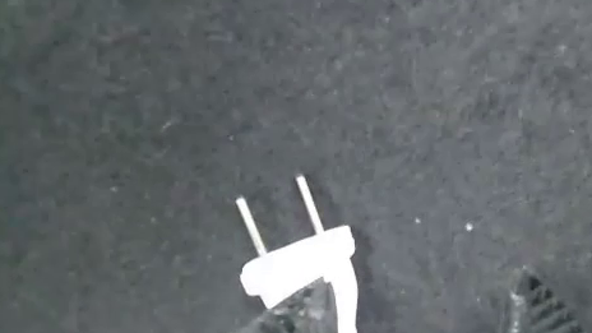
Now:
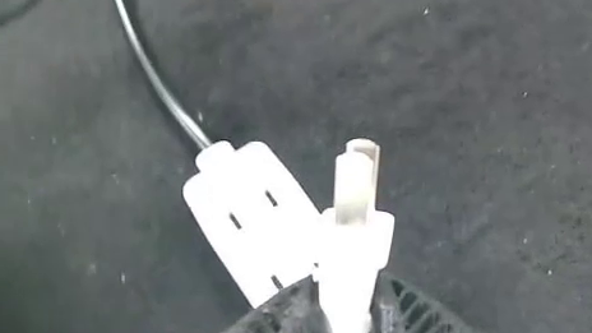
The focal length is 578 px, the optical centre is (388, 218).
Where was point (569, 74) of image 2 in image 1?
out of view
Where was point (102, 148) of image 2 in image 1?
out of view
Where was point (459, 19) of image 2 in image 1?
out of view
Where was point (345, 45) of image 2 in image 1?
out of view
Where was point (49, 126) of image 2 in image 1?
out of view
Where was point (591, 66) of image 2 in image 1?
out of view
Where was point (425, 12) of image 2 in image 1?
out of view
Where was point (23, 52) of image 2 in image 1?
out of view
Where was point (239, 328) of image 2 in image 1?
on the gripper
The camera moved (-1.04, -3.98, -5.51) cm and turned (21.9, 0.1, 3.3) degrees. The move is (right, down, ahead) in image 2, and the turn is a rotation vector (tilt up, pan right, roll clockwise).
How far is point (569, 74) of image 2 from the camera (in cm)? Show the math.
Same point in image 1: out of view, so can't triangulate
Depth by eye ≈ 20.4 cm
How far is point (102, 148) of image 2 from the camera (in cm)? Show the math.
Same point in image 1: out of view, so can't triangulate
Depth by eye ≈ 18.3 cm
